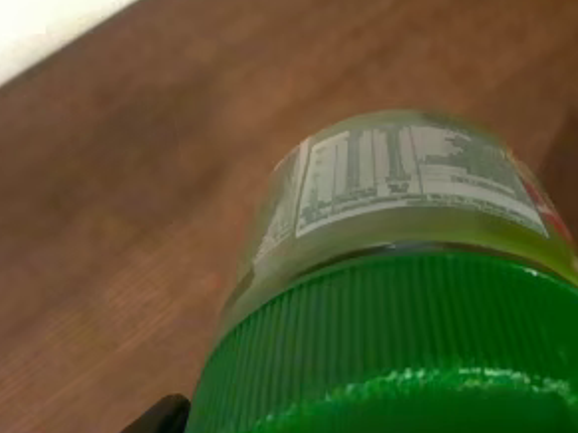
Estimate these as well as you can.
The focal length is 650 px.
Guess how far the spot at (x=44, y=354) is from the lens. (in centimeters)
Roughly 32 cm.

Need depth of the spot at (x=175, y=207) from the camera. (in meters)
The depth is 0.32 m.

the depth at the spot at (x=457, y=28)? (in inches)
About 12 in.

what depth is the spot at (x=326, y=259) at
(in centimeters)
Depth: 8 cm.

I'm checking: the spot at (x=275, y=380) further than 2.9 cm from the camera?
Yes.

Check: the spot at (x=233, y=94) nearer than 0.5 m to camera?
Yes.

